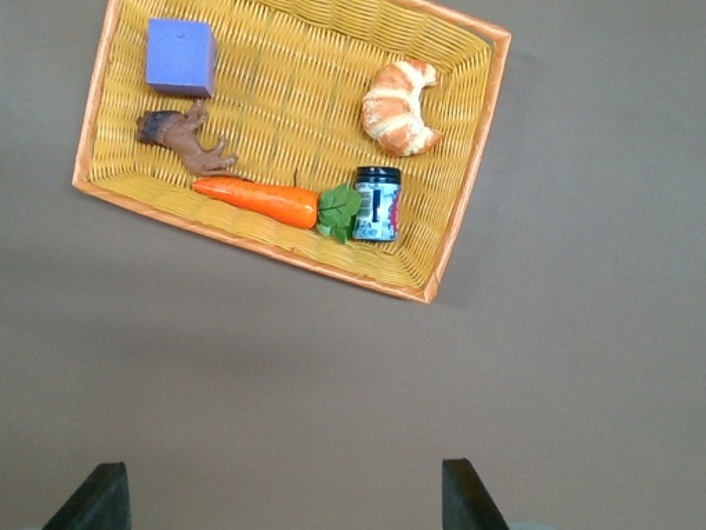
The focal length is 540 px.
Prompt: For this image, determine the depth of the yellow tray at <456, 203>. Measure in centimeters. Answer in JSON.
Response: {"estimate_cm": 56.5}

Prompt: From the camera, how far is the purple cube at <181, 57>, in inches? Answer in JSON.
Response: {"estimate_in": 20.5}

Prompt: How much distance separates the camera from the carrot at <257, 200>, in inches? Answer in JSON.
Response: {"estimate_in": 22.7}

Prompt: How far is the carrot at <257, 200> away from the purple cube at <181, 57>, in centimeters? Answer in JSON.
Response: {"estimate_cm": 16.1}

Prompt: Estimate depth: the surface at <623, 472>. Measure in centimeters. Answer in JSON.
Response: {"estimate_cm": 66.0}

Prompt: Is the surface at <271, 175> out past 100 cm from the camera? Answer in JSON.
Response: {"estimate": false}

